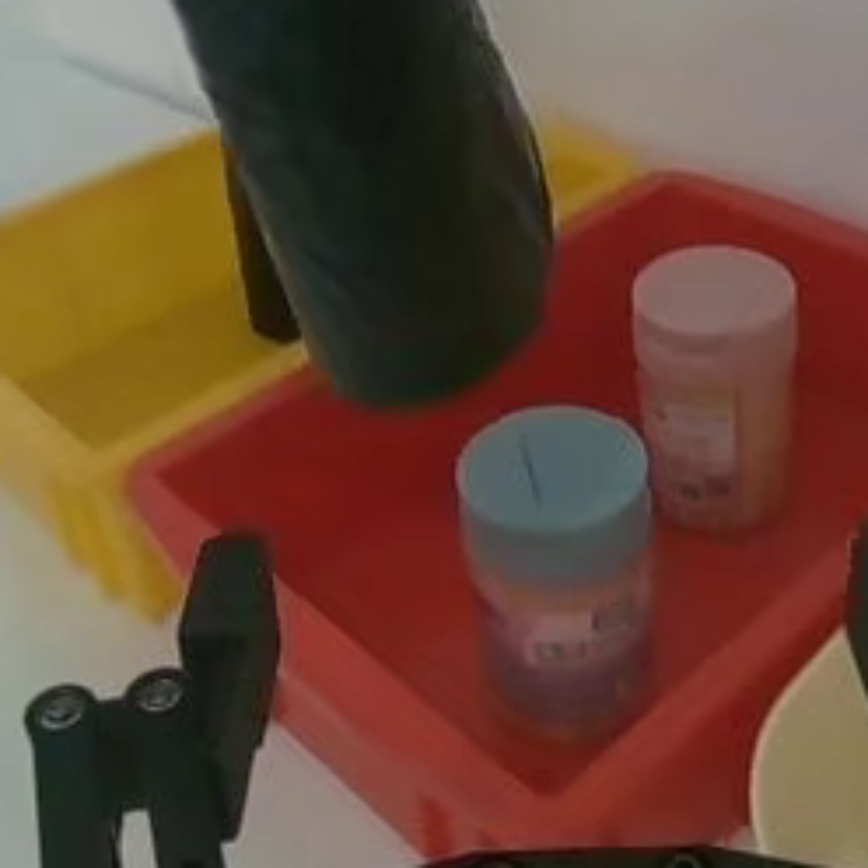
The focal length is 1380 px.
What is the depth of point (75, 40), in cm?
85.3
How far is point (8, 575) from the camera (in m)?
0.461
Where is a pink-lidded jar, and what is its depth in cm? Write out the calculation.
Location: (715, 309)
Edges: (715, 246), (715, 530)
Span in the image = 530 − 246 = 284 px
Physical span ≈ 9.0 cm
Distance = focal length × physical span ÷ span in the image = 1380 × 9.0 ÷ 284 = 43.7 cm
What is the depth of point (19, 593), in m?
0.454
